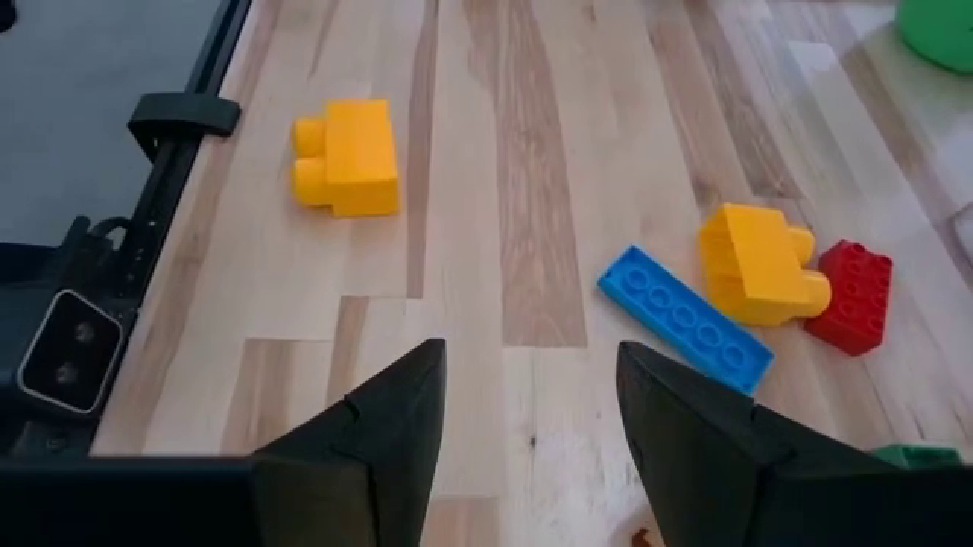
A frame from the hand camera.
Q: Which half of the picture would contain the red block at column 849, row 325, left or right, after a flip that keeps the left and right edges where they are? Answer in JSON.
A: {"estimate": "right"}
Q: If someone blew on the blue block at column 724, row 351 from the side facing the middle of the photo, which way would it drift in the image, left or right? Answer in JSON.
A: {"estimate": "right"}
